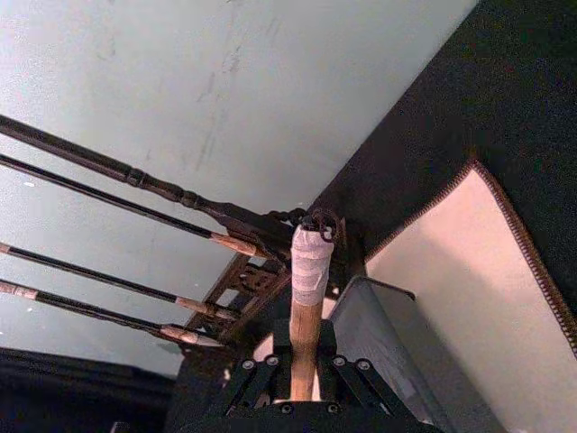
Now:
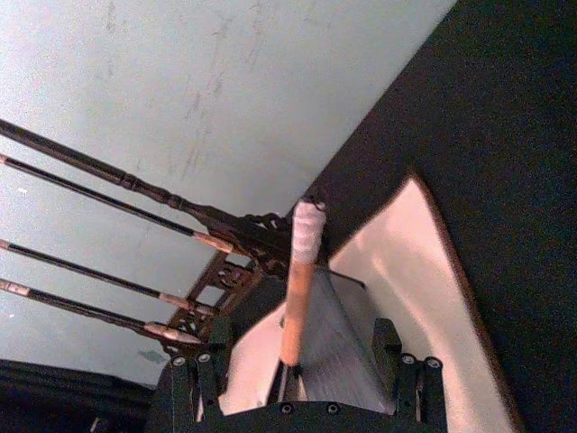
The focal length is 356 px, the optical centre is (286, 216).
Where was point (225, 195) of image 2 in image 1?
[244, 185]
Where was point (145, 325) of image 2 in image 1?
[161, 328]
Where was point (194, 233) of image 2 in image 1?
[211, 234]
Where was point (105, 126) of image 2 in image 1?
[110, 113]
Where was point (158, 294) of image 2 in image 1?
[174, 298]
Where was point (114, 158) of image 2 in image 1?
[123, 148]
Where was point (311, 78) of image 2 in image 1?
[341, 50]
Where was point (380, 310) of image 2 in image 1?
[437, 329]
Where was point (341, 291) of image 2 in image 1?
[390, 307]
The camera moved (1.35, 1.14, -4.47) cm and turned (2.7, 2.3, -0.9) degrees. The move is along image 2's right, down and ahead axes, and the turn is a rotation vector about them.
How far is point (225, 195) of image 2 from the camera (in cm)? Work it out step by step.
Match in image 1: (244, 185)
Lens distortion: small
Without the rotation = (244, 185) rotated by (-2.7, -2.3, 0.9) degrees = (230, 201)
Disparity in y = 201 - 195 = 6 px, too small to triangulate
Depth by eye ≈ 52.1 cm
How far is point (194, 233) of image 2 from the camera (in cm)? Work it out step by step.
Match in image 1: (211, 234)
Lens distortion: small
Without the rotation = (211, 234) rotated by (-2.7, -2.3, 0.9) degrees = (195, 250)
Disparity in y = 250 - 233 = 17 px
Pixels from centre = 250 - 216 = 34 px
Depth = (focal length · move down - pixels from centre · move ahead) / disparity = (356 · 1.14 - 34 · (-4.47)) / 17 = (405.84 - (-151.98)) / 17 = 557.82 / 17 = 32.8 cm
